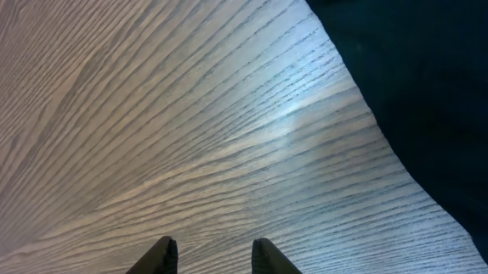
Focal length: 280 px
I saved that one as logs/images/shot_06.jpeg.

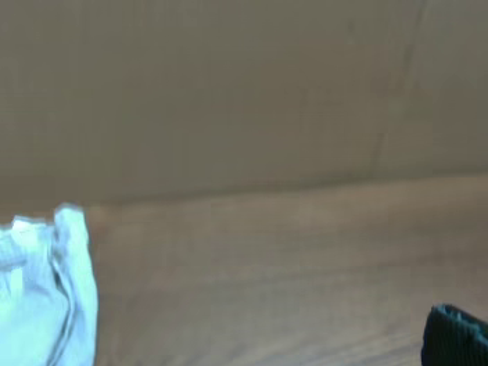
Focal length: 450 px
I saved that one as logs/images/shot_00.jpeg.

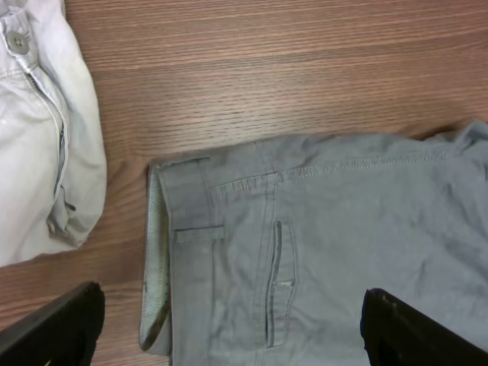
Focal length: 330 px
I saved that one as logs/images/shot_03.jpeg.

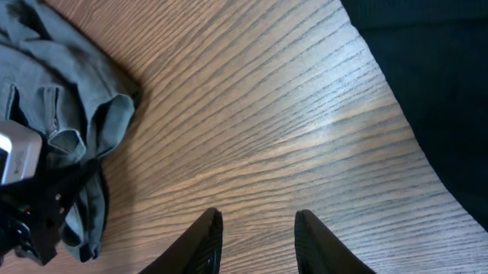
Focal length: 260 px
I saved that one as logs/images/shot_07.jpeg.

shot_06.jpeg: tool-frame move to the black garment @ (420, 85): 10.5 cm right, 4.4 cm up, 7.0 cm forward
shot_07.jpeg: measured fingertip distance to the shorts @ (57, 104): 24.2 cm
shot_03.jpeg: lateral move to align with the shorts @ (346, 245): 12.4 cm right
